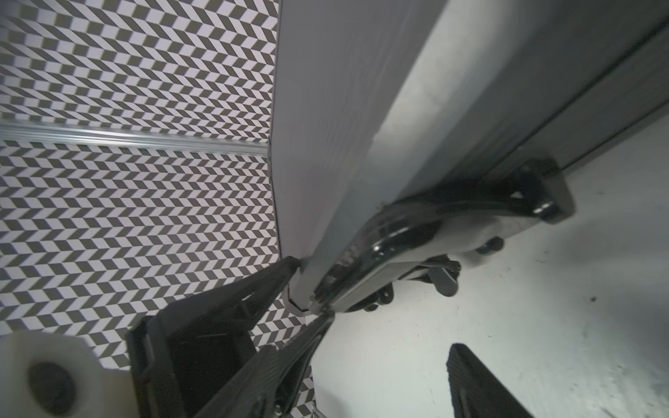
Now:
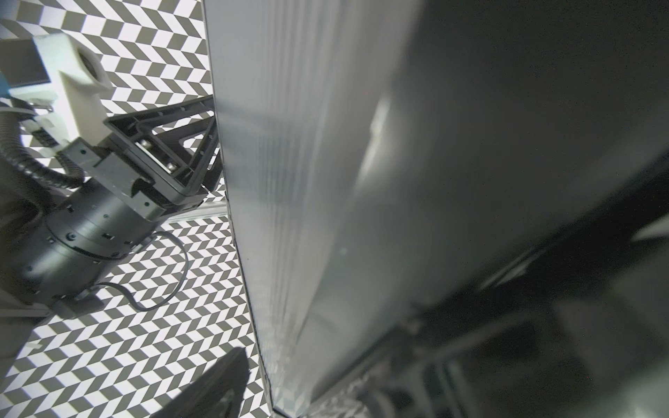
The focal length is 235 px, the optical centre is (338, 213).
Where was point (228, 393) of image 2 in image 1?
on the gripper
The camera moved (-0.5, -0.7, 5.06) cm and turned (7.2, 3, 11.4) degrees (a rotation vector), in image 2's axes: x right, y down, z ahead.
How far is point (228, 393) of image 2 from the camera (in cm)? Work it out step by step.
Match in image 1: it moves with the camera, so can't triangulate
Estimated depth ~ 8.6 cm
